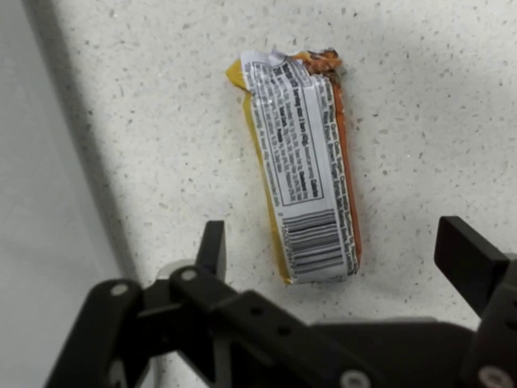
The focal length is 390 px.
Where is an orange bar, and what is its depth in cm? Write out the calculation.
Position in the image: (302, 172)
Opposite edges: (282, 52), (307, 283)
Apparent size = √((307 − 282)² + (283 − 52)²) = 232 px
Real size ≈ 11.1 cm
Distance from the camera = focal length × real size / apparent size = 390 × 11.1 / 232 = 18.7 cm
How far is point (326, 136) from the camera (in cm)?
17.1
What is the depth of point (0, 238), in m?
0.20
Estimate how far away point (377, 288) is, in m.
0.23
